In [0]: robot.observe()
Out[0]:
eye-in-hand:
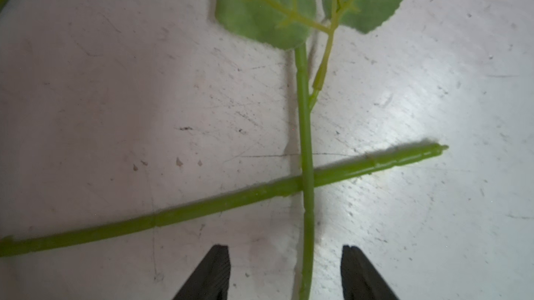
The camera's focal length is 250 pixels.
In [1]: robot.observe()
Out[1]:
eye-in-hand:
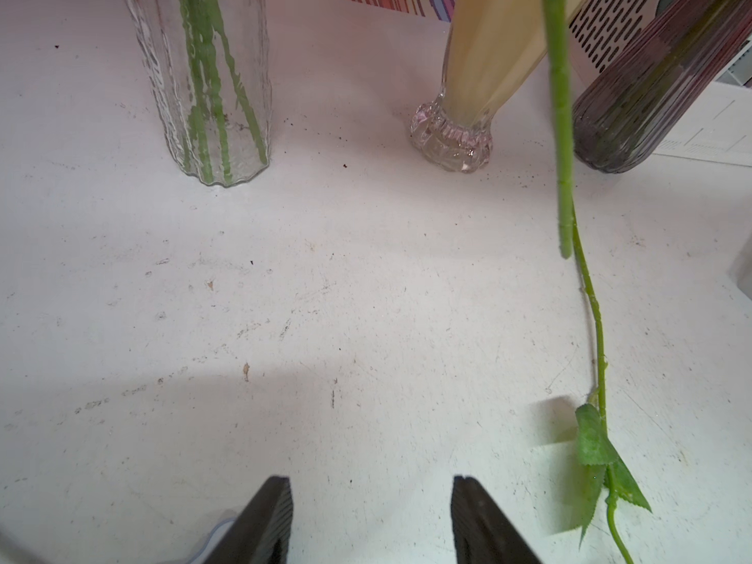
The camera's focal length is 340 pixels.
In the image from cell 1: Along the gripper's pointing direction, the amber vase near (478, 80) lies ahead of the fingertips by 10.6 inches.
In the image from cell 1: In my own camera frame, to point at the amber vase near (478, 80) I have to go up.
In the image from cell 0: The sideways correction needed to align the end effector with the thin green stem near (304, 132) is 0.4 inches to the right.
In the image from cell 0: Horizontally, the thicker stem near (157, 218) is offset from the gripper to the left.
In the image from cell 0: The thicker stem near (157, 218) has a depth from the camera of 4.5 inches.
